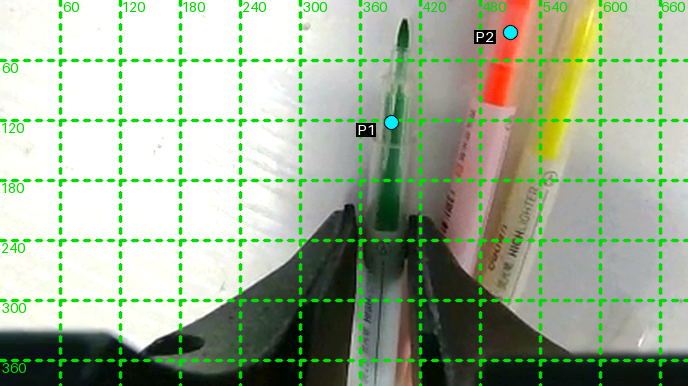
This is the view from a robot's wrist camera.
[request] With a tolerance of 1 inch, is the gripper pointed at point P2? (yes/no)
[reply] No
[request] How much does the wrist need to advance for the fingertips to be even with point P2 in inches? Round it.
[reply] Something like 1 inch.
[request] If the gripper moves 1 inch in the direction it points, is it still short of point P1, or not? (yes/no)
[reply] No
